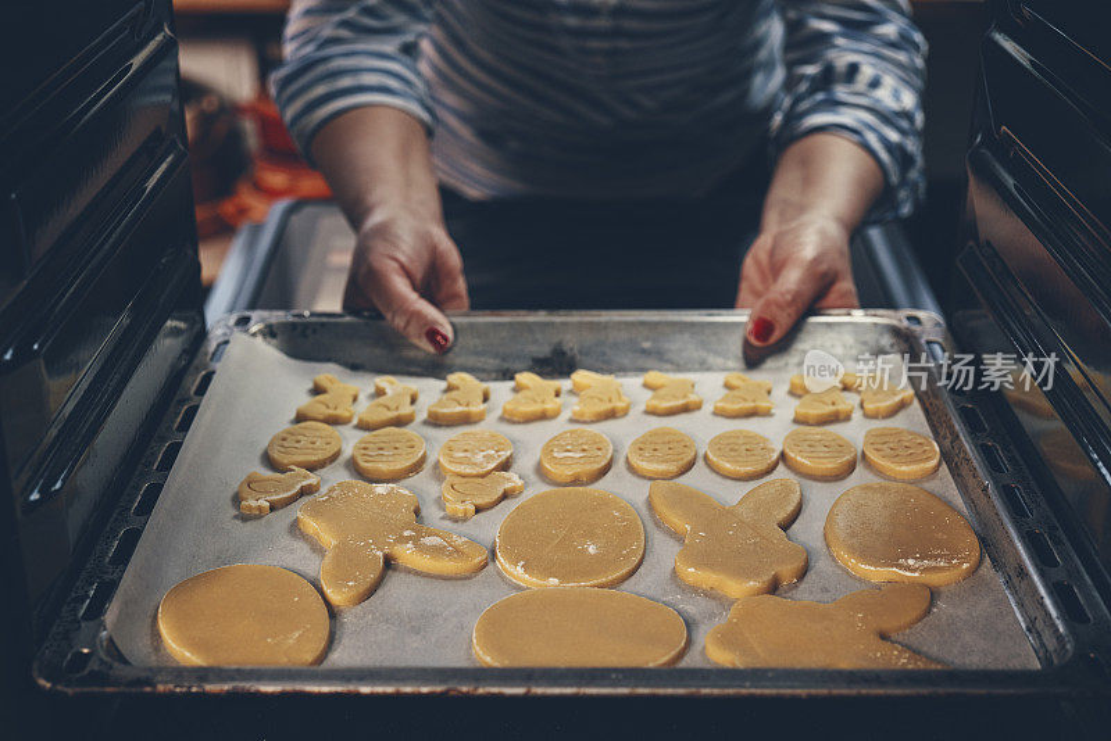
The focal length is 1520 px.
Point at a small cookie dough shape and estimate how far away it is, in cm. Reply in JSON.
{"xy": [822, 632], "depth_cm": 61.2}
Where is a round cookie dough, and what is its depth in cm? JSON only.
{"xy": [579, 629], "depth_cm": 61.5}
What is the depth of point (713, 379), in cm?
80.6
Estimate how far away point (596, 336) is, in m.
0.813
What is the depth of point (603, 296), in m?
0.905
